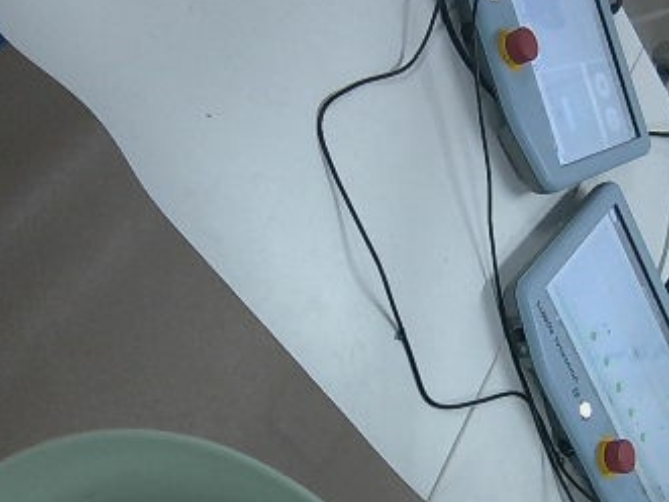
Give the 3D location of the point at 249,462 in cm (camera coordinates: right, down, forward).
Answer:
(-1.8, 4.6, 20.5)

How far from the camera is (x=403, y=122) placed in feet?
2.37

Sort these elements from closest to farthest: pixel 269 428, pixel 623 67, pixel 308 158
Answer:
pixel 269 428, pixel 308 158, pixel 623 67

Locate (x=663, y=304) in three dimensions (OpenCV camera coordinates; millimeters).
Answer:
(320, 52, 887)

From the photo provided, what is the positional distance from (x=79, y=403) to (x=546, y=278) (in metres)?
0.47

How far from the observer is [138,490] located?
0.726 ft

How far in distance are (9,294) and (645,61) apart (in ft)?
2.78

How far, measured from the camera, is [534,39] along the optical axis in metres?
0.77

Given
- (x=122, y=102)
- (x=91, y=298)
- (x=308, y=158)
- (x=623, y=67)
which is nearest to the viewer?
(x=91, y=298)

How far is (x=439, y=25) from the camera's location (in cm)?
77.6

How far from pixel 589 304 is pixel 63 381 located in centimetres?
53.5

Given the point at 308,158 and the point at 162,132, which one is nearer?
the point at 162,132

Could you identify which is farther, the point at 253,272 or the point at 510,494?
the point at 510,494

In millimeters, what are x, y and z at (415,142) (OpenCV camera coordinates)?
(63, -83, 727)

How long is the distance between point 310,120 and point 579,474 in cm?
38.7

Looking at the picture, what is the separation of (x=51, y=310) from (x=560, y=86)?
577 mm

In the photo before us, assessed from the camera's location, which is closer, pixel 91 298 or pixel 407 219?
pixel 91 298

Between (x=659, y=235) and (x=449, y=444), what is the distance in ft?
1.38

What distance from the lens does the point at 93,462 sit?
0.719ft

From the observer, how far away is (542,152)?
78.5cm

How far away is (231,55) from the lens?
2.021 feet

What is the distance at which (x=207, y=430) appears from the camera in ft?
1.38

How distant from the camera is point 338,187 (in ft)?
2.17
